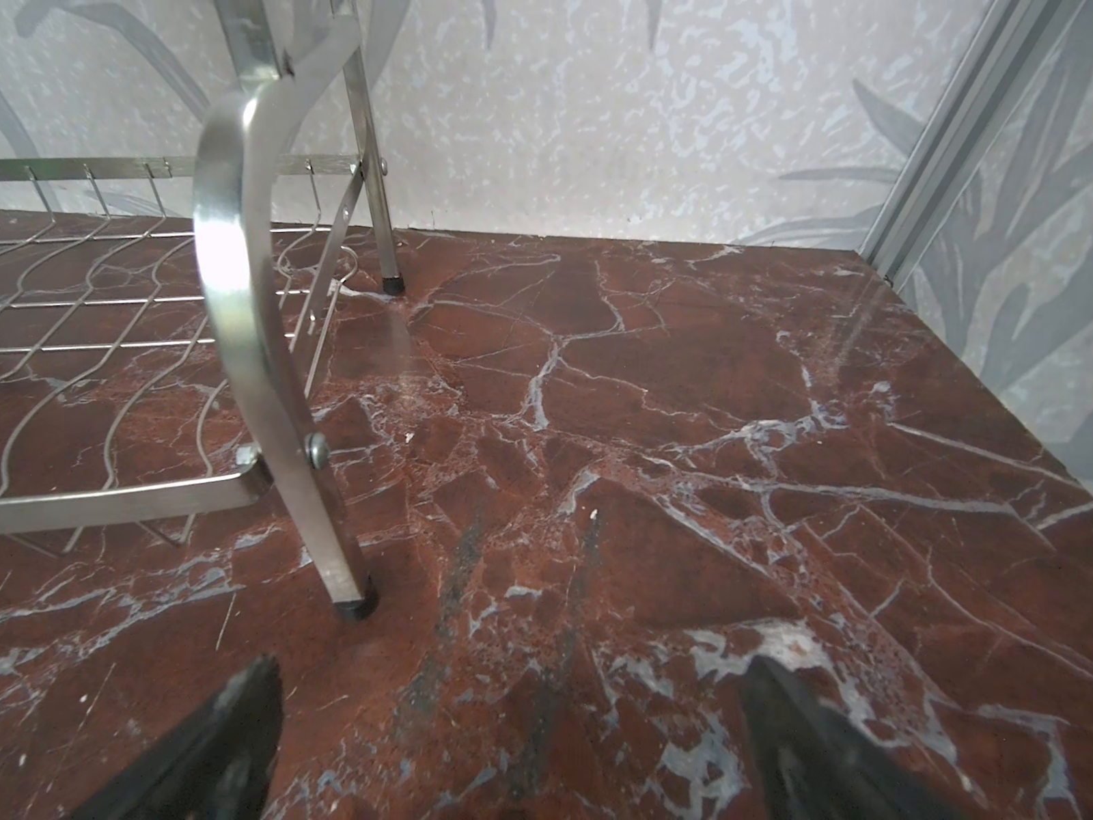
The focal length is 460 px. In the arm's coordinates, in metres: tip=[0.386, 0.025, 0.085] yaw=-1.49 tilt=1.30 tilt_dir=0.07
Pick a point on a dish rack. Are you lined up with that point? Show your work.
Dish rack: pixel (42, 320)
Spot straight below the gripper: (497, 779)
Offset right in the picture: about -0.311 m
Offset up in the picture: about 0.242 m
Picture right, in the arm's axes = (cos(yaw), sin(yaw)) = (cos(-1.49), sin(-1.49)) = (0.081, -0.997)
Picture up, in the arm's axes = (-sin(yaw), cos(yaw)) = (0.997, 0.081)
Move = offset right * picture right + offset up * picture up = -0.311 * (0.081, -0.997) + 0.242 * (0.997, 0.081) = (0.216, 0.330) m
Target = tip + move = (0.386, 0.025) + (0.216, 0.330) = (0.602, 0.355) m
Length of the move = sqrt(0.216^2 + 0.330^2) = 0.394 m
Lined up (within 0.02 m)? 0.394 >= 0.02, so no
